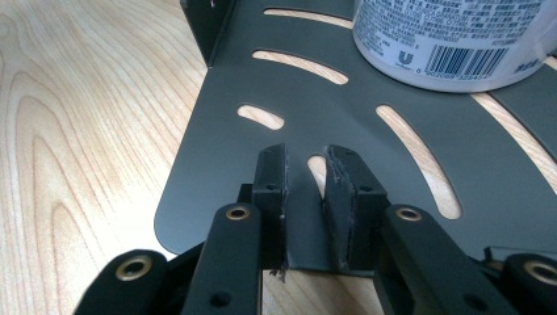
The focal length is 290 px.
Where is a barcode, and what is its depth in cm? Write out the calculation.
Location: (453, 62)
Edges: (429, 60), (498, 63)
Size in the image = √((498 - 429)² + (63 - 60)²) = 69 px
True size ≈ 2.6 cm
Distance = focal length × true size / size in the image = 290 × 2.6 / 69 = 10.9 cm
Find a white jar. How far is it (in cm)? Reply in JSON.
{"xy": [461, 46], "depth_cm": 10.5}
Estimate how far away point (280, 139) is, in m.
0.126
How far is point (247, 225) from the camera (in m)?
0.065
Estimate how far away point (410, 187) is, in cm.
10.7
